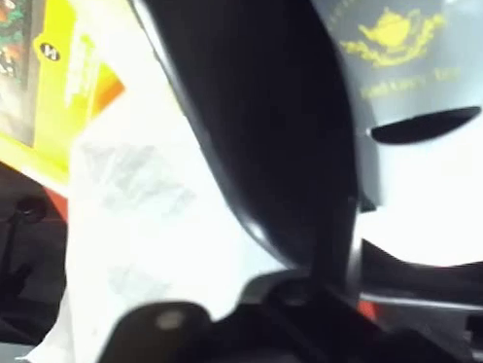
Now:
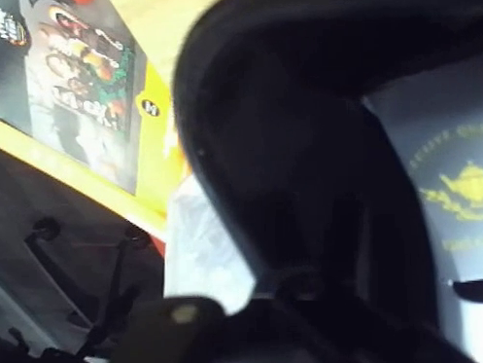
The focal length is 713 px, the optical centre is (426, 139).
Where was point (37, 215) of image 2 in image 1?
out of view
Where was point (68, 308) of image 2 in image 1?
out of view
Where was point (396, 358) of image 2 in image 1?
on the gripper
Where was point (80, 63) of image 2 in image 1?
out of view
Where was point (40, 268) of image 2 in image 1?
out of view
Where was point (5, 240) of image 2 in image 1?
out of view
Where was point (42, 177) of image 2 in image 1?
out of view
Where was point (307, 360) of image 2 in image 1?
on the gripper
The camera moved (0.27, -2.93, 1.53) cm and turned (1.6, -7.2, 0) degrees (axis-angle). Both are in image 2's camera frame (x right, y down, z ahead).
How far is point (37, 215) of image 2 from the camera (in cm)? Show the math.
Same point in image 1: out of view, so can't triangulate
Depth by eye ≈ 214.8 cm
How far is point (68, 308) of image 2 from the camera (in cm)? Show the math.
Same point in image 1: out of view, so can't triangulate
Depth by eye ≈ 248.3 cm
